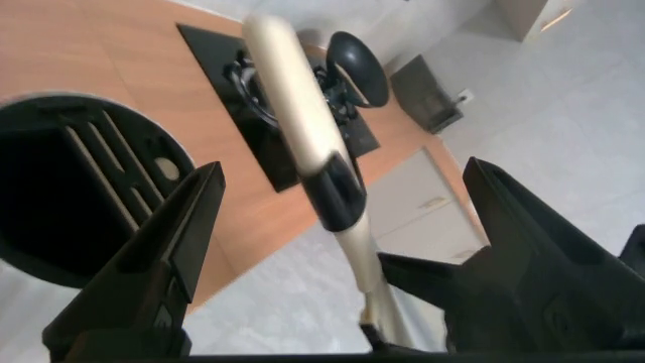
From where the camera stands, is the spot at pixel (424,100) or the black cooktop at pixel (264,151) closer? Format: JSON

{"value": "black cooktop at pixel (264,151)"}

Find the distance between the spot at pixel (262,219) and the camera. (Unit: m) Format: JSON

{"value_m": 0.602}

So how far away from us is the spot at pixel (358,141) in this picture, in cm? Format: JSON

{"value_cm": 106.9}

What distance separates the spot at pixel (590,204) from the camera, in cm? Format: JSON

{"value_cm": 182.5}

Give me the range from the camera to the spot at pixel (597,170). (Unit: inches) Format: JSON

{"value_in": 70.3}

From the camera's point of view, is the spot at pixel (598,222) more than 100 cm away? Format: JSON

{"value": true}

